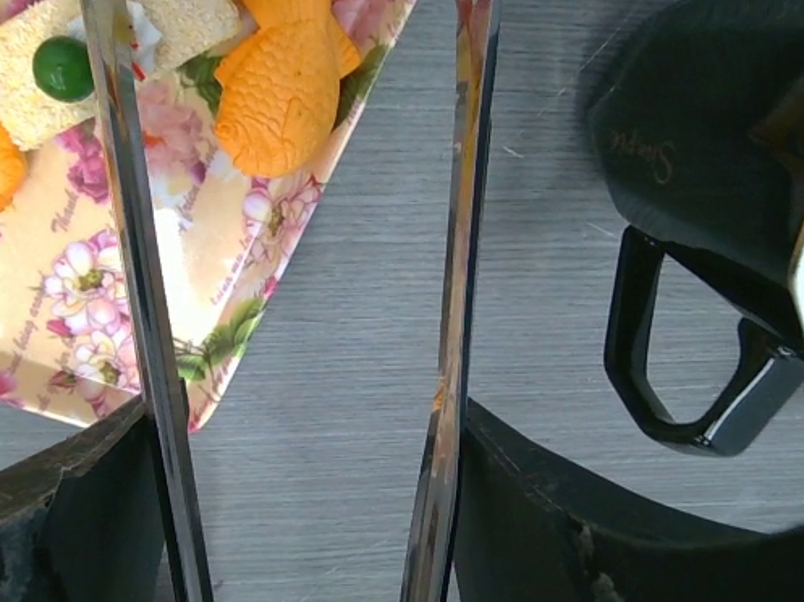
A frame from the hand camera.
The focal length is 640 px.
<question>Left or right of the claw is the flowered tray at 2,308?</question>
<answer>left</answer>
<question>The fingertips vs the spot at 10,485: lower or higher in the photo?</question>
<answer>higher</answer>
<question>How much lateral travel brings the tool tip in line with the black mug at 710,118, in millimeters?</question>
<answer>89 millimeters right</answer>
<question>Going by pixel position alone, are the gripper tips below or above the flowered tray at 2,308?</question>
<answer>below</answer>
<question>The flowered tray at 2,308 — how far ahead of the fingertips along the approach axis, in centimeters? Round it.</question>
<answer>6 centimeters</answer>
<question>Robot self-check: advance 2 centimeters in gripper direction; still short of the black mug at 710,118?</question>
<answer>yes</answer>
